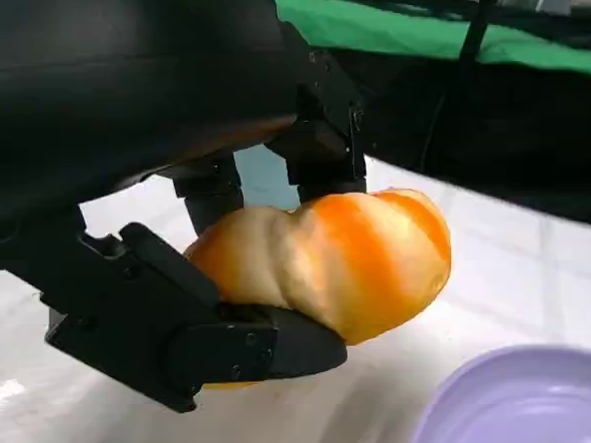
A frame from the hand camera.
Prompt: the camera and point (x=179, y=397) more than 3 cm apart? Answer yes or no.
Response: yes

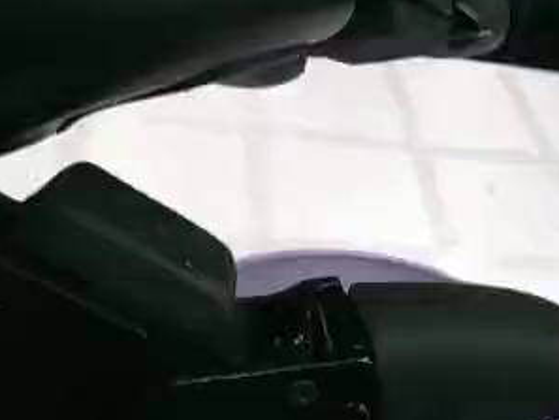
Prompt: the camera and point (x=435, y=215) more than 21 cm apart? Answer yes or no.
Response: yes

